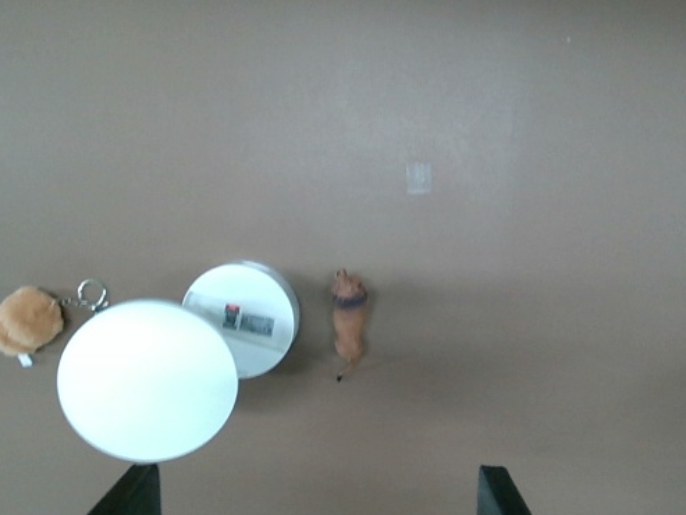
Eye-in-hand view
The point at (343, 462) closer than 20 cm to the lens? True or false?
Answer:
False
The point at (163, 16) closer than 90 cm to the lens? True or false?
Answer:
True
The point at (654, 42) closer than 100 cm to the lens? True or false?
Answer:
True
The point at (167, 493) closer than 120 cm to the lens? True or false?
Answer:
True
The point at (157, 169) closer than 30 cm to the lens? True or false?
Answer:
False
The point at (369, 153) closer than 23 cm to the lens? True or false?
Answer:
False
